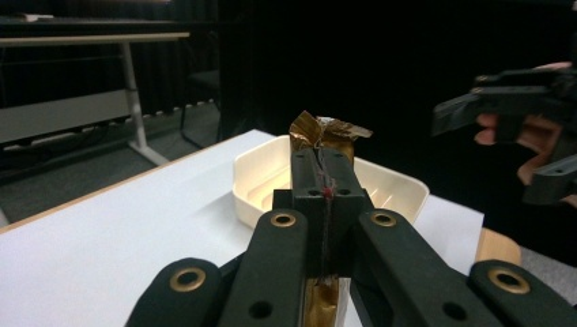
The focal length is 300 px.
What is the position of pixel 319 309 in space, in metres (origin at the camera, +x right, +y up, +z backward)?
(0.009, -0.045, -0.091)

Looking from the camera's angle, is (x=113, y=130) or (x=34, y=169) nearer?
(x=34, y=169)

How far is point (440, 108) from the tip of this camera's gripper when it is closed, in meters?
0.170

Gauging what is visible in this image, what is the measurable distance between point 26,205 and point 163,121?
117.2 centimetres

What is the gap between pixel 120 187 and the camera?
1.556 ft

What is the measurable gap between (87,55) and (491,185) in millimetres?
1949

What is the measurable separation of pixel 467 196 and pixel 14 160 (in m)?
2.221

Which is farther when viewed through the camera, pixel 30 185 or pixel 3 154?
pixel 3 154

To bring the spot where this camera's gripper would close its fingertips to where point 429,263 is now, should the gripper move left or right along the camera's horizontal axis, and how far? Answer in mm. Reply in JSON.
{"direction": "right", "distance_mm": 17}

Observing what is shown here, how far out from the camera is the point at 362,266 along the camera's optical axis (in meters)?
0.073

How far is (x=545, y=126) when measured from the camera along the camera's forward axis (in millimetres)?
249

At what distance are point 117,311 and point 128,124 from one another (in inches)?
90.17

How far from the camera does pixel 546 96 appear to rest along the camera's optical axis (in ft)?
0.717

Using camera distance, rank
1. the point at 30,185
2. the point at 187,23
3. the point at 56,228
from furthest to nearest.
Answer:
the point at 30,185
the point at 187,23
the point at 56,228

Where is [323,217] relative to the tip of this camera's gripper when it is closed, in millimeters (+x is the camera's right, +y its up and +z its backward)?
(-1, -6, 38)

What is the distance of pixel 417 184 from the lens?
0.384 metres

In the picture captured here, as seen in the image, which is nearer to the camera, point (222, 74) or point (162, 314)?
point (162, 314)

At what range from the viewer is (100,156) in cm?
184.2

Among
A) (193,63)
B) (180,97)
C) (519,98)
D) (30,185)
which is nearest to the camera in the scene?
(519,98)

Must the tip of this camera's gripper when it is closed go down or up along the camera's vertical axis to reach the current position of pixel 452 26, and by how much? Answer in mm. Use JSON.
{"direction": "up", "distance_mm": 373}

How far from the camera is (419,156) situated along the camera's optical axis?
3.018 ft

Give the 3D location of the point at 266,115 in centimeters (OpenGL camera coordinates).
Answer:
(-10.8, 23.2, -140.9)

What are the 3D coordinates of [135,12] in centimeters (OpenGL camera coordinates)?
(-101.8, 100.1, -194.6)

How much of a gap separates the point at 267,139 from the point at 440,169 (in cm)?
54.9

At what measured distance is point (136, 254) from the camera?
36.0 cm

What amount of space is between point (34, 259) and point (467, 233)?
57.7 centimetres

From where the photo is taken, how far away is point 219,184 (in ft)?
1.660
